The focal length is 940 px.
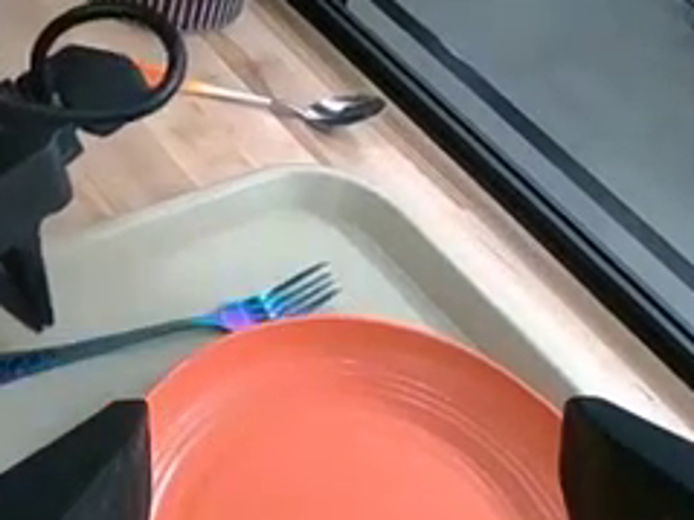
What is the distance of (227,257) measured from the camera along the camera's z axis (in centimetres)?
55.9

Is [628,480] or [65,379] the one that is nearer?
[628,480]

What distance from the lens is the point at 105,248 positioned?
0.516m

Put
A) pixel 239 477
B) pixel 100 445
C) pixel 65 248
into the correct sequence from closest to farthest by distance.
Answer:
pixel 100 445
pixel 239 477
pixel 65 248

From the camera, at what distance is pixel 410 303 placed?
57.4cm

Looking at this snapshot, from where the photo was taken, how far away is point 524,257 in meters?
0.638

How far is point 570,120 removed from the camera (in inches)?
110.26

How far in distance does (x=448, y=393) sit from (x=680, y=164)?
246.4 cm

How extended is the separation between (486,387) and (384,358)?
0.058 m

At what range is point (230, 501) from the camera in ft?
1.455

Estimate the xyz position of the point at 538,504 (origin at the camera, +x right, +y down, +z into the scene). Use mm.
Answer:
(97, 125, 486)

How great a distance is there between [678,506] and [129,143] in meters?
0.561

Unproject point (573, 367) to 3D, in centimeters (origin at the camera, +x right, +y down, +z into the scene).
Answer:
(13.4, 6.5, 57.3)

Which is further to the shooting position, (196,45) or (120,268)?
(196,45)

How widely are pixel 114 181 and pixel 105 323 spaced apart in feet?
0.385

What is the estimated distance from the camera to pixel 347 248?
0.592m

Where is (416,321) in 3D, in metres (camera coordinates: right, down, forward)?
(0.040, 0.037, 0.566)

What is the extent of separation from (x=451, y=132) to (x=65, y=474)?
0.632 metres

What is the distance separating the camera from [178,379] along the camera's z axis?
0.464 metres

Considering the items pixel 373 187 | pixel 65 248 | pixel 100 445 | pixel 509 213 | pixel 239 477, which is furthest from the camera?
pixel 509 213

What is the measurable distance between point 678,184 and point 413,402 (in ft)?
7.827

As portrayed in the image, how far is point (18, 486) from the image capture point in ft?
0.256
